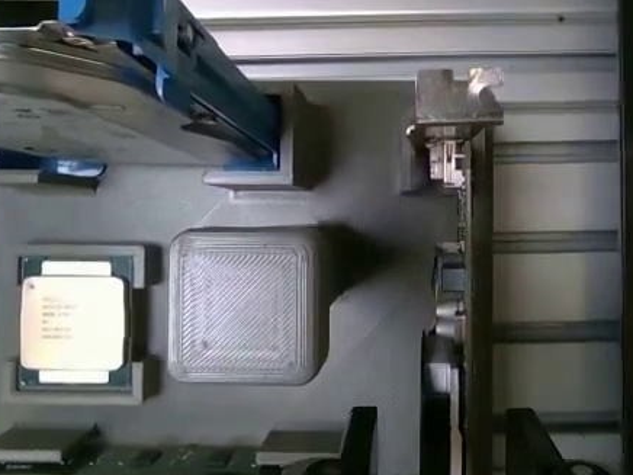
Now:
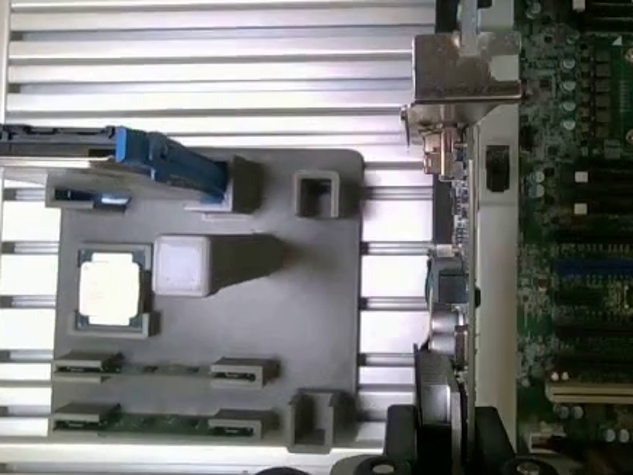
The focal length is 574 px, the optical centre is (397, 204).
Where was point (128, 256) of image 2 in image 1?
[105, 265]
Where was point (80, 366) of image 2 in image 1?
[25, 461]
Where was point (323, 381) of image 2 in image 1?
hidden
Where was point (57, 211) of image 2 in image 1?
out of view
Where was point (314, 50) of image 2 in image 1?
out of view
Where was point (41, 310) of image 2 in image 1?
out of view
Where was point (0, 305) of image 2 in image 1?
out of view
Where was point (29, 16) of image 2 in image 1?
out of view
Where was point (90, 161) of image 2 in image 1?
out of view
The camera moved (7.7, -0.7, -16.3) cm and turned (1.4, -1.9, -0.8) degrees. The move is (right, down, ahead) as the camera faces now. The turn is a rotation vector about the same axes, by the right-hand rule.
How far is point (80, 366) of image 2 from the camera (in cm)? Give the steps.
Same point in image 1: (25, 461)
Lens distortion: too large to triangulate
Depth by eye ≈ 38.3 cm
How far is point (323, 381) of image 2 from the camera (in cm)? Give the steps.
Same point in image 1: hidden, so can't triangulate
Depth by eye ≈ 40.1 cm
